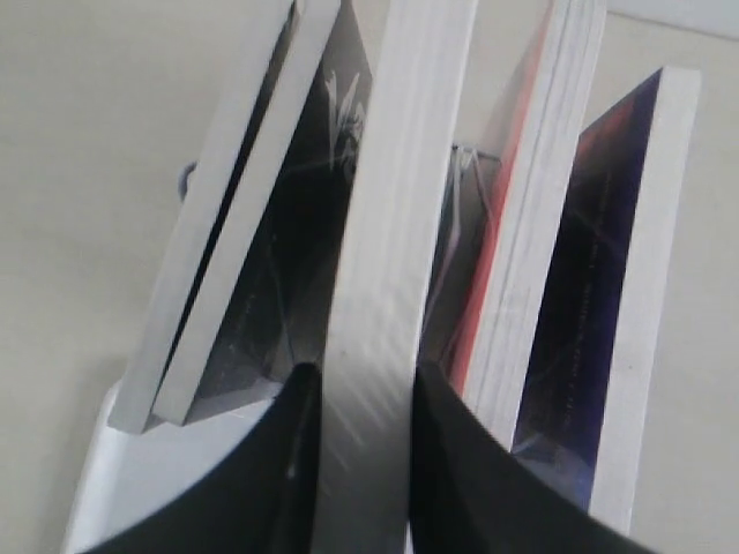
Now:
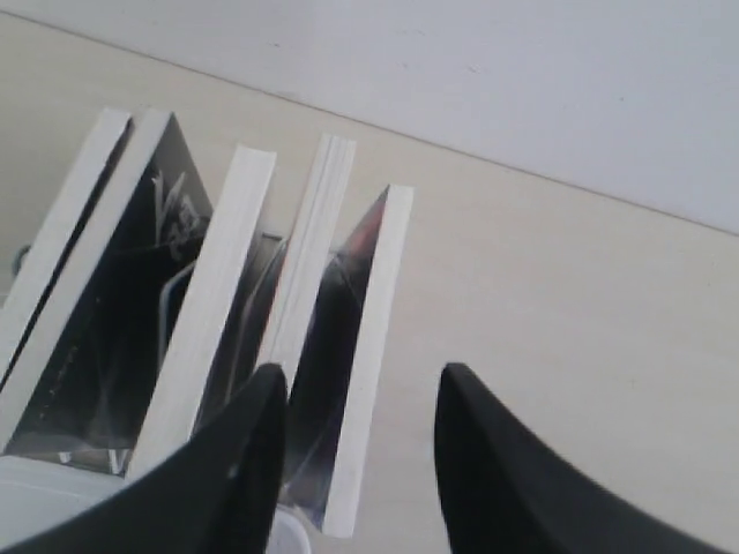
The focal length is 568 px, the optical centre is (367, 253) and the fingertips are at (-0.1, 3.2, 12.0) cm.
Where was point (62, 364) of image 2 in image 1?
[240, 315]
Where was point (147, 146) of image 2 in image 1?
[318, 36]
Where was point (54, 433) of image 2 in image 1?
[237, 389]
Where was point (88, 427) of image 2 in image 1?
[273, 362]
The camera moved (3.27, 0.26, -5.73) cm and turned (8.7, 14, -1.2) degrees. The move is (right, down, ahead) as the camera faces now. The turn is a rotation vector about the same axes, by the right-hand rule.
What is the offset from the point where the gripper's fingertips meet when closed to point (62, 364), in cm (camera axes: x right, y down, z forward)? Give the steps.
Same point in image 1: (240, 315)
Lens distortion: small
Without the rotation = (240, 315) rotated by (-8.7, -14, 1.2) degrees = (73, 410)
Parallax in y = 410 - 364 = 46 px
Pixels from centre = 410 - 253 = 157 px
Depth = (focal length * move down - pixels from centre * move ahead) / parallax = (568 * 0.26 - 157 * (-5.73)) / 46 = (147.68 - (-899.61)) / 46 = 1047.29 / 46 = 22.8 cm
Right of the camera: about -12.1 cm
Down from the camera: about 4.4 cm
From the fingertips = (right, down, depth) - fingertips = (-12.1, 4.4, 22.8) - (-0.1, 3.2, 12.0) = (-12.0, 1.2, 10.8) cm
Between the fingers? no
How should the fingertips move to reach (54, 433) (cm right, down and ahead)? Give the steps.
Same point in image 1: (237, 389)
Lens distortion: small
Without the rotation = (237, 389) rotated by (-8.7, -14, 1.2) degrees = (63, 498)
Parallax in y = 498 - 433 = 65 px
Pixels from centre = 498 - 253 = 245 px
Depth = (focal length * move down - pixels from centre * move ahead) / parallax = (568 * 0.26 - 245 * (-5.73)) / 65 = (147.68 - (-1403.85)) / 65 = 1551.53 / 65 = 23.9 cm
Right of the camera = (x - centre x) * depth / focal length = (54 - 367) * 23.9 / 568 = -13.2 cm
Down from the camera = (y - centre y) * depth / focal length = (433 - 253) * 23.9 / 568 = 7.6 cm
From the fingertips = (right, down, depth) - fingertips = (-13.2, 7.6, 23.9) - (-0.1, 3.2, 12.0) = (-13.1, 4.4, 11.9) cm
Between the fingers? no
